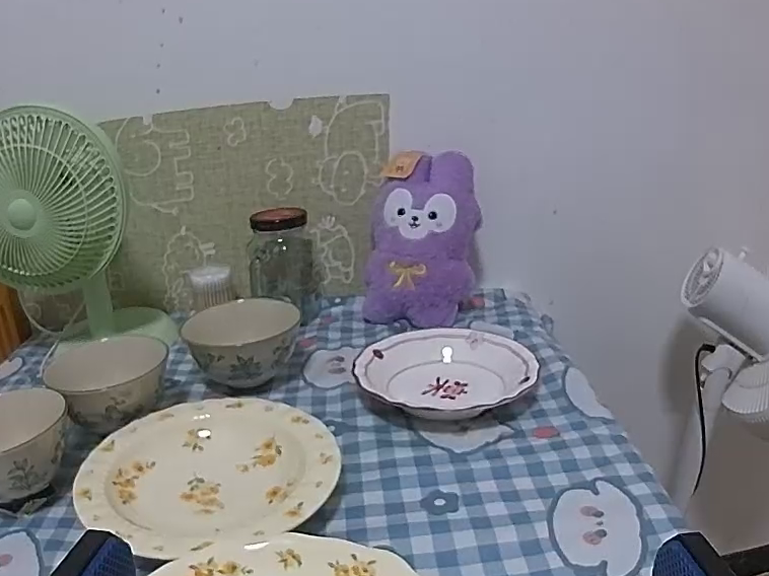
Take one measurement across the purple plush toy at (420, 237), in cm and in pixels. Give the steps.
Actual size: about 11.8 cm
Edges: (373, 233), (470, 242)
Apparent size = sqrt((470 - 373)^2 + (242 - 233)^2) = 97 px
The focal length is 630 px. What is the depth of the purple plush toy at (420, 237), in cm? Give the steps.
Distance from the camera = focal length * actual size / apparent size = 630 * 11.8 / 97 = 76.6 cm
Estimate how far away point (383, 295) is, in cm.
75.3
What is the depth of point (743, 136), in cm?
79.5
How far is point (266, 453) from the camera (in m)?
0.498
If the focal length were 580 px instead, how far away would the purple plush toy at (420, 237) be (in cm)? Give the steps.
Distance from the camera = focal length * actual size / apparent size = 580 * 11.8 / 97 = 70.6 cm
